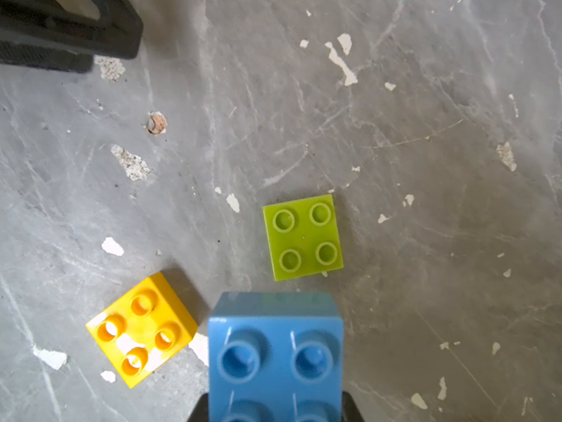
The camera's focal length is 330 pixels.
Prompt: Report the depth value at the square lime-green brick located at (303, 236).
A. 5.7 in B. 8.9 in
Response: A

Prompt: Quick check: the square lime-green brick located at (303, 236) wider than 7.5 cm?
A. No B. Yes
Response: A

